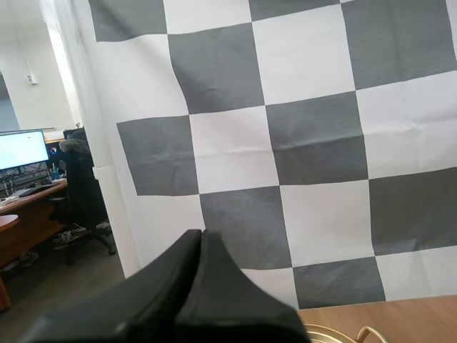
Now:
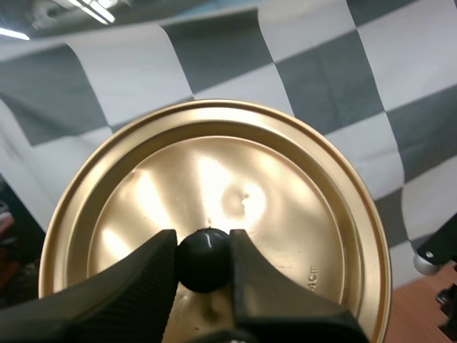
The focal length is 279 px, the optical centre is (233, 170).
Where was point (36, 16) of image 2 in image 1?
out of view
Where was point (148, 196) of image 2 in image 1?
out of view
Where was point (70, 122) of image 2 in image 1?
[135, 25]
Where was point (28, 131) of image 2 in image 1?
[99, 27]
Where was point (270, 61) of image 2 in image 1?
[337, 1]
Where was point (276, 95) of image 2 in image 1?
[336, 35]
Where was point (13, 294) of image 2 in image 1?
[46, 252]
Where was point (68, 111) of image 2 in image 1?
[137, 15]
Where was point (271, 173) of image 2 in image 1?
out of view
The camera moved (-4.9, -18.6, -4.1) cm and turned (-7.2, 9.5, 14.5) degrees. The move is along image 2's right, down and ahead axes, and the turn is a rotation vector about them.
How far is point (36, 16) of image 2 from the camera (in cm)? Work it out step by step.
Same point in image 1: out of view, so can't triangulate
Depth ≈ 47.3 cm
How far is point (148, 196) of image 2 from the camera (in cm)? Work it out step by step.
Same point in image 1: out of view, so can't triangulate
Depth ≈ 15.8 cm
